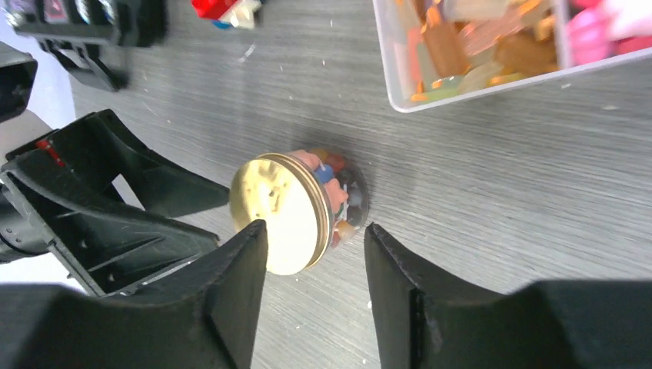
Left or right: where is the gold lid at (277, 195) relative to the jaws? Left.
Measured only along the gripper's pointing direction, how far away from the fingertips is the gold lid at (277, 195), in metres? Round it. 0.05 metres.
